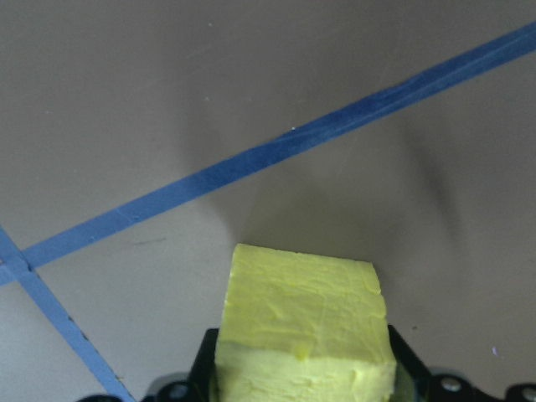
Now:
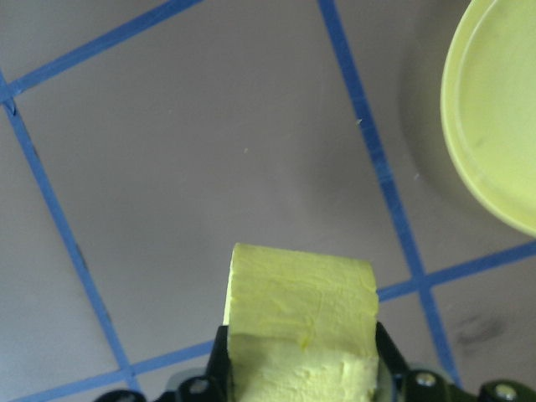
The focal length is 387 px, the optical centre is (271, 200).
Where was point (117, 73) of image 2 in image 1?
out of view
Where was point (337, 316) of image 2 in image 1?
moved
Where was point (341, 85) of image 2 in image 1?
out of view
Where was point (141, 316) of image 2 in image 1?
[18, 156]
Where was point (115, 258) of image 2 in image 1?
out of view
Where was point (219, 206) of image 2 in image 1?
out of view
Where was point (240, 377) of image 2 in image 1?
moved
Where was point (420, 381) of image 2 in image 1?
on the gripper
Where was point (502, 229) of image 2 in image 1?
out of view
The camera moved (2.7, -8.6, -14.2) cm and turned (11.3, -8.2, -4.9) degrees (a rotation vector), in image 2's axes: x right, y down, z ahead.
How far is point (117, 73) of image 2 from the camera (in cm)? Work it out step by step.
Same point in image 1: out of view, so can't triangulate
Estimated depth ≈ 27.5 cm
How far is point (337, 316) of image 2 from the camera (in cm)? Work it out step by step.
Same point in image 1: it moved, so can't triangulate
Estimated depth ≈ 14.3 cm
